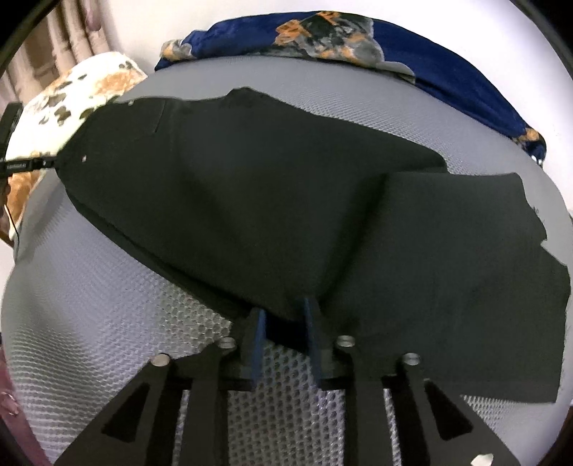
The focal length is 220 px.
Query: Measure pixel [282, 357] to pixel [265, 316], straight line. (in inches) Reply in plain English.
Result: Best guess: 1.1 inches.
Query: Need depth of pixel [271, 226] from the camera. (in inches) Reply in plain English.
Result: 5.6 inches.
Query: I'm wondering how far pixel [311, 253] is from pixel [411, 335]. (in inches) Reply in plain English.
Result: roughly 3.1 inches
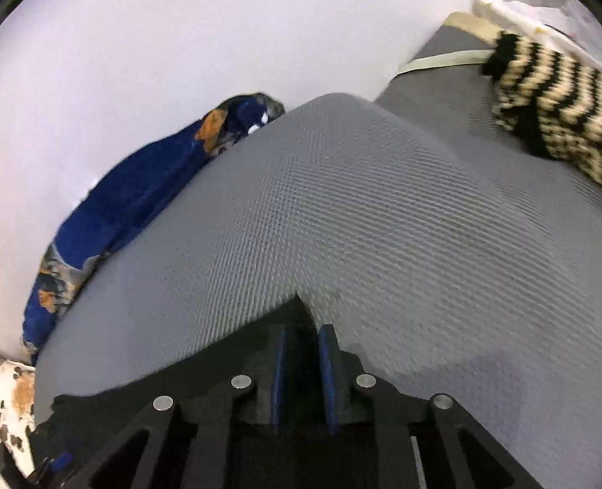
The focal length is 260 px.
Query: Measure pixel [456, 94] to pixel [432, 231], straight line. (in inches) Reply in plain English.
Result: Best guess: 12.7 inches.
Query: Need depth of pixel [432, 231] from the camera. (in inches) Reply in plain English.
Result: 6.3 inches.
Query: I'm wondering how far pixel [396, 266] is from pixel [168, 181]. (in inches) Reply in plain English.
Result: roughly 13.4 inches
